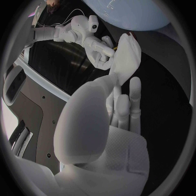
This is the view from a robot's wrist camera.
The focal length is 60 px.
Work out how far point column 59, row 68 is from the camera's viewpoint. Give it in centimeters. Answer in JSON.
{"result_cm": 103.2}
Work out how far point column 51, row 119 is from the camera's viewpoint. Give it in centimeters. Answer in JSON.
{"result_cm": 94.0}
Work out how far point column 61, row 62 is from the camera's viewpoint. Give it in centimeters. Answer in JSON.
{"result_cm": 94.8}
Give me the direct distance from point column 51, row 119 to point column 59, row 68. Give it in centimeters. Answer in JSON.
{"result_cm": 95.5}
